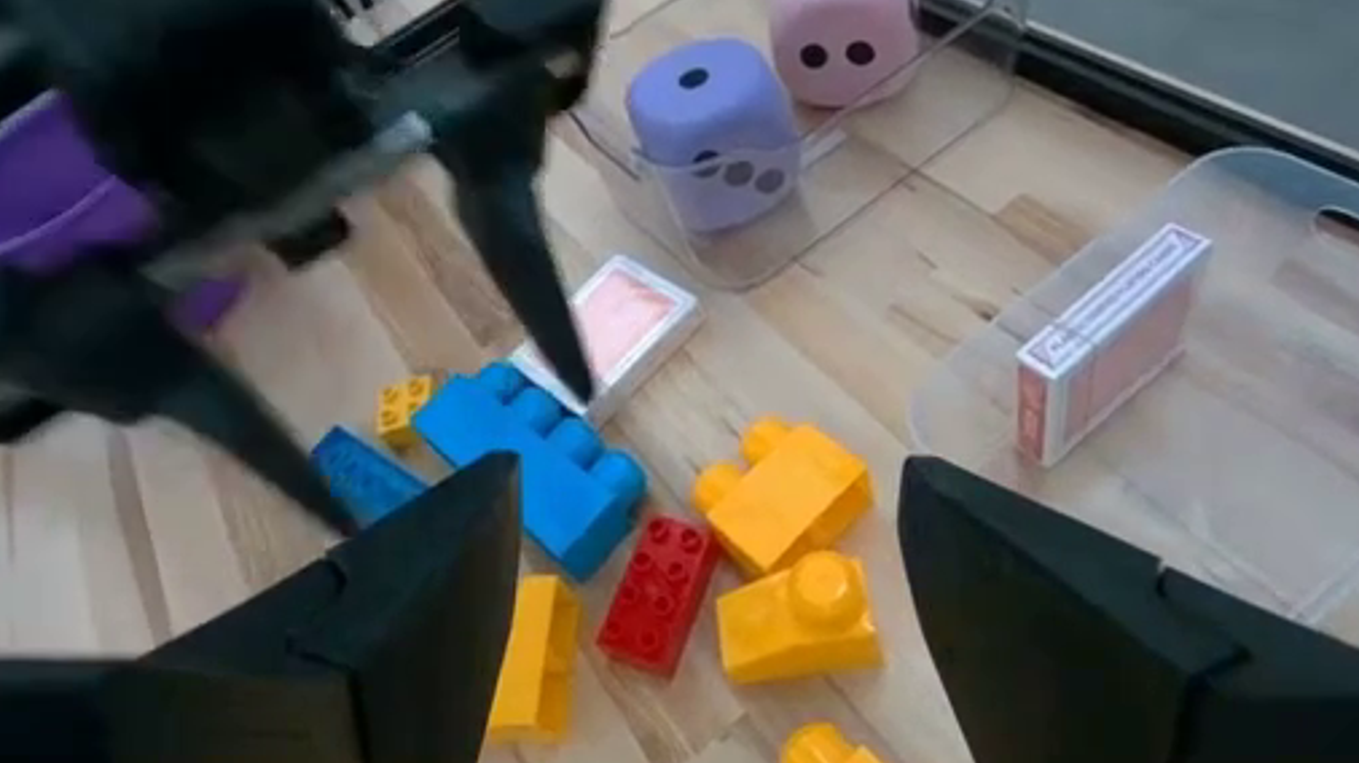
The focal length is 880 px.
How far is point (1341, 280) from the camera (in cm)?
39.2
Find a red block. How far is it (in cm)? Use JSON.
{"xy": [659, 589], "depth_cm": 38.1}
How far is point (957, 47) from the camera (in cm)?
50.5
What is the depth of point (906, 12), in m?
0.50
